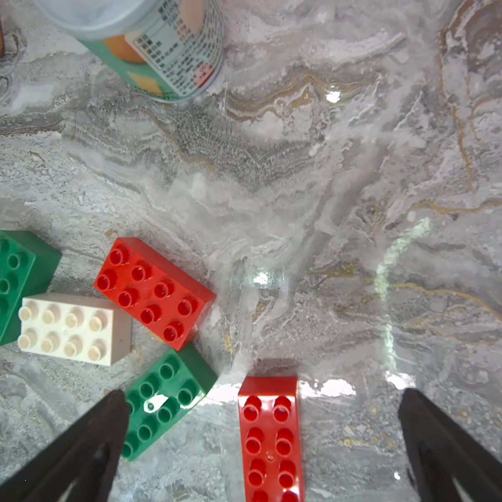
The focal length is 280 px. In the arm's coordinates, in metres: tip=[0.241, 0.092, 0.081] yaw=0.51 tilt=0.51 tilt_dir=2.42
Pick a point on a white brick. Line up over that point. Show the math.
White brick: at (61, 319)
Where the gripper would land: (284, 340)
Error right in the picture ≈ -0.133 m
Error up in the picture ≈ 0.009 m
Picture right, in the arm's axes = (cos(yaw), sin(yaw)) = (cos(0.51), sin(0.51)) = (0.873, 0.488)
Picture up, in the arm's axes = (-sin(yaw), cos(yaw)) = (-0.488, 0.873)
Move = error right · picture right + error up · picture up = -0.133 · (0.873, 0.488) + 0.009 · (-0.488, 0.873) = (-0.121, -0.057) m
Goal = tip + move = (0.241, 0.092) + (-0.121, -0.057) = (0.120, 0.035) m
Length of the move = √((-0.121)² + (-0.057)²) = 0.134 m
Already lined up (within 0.02 m)? 0.134 ≥ 0.02, so no
